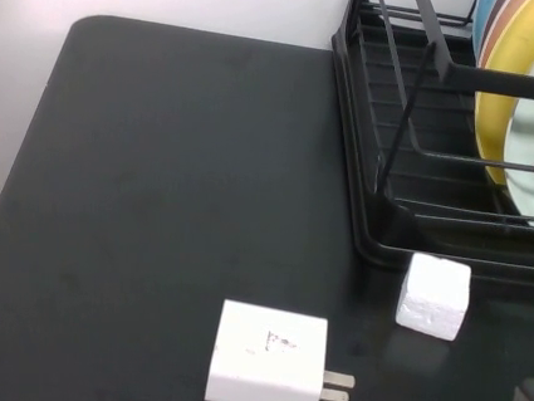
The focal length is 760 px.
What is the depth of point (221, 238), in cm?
47.0
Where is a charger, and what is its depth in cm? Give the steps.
Pixel: (268, 363)
Edges: (214, 350), (353, 378)
Size in the image = √((353 - 214)² + (378 - 350)²) = 142 px
Actual size ≈ 7.2 cm
Depth = focal length × actual size / size in the image = 760 × 7.2 / 142 = 38.5 cm
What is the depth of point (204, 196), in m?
0.50
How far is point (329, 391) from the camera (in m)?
0.38
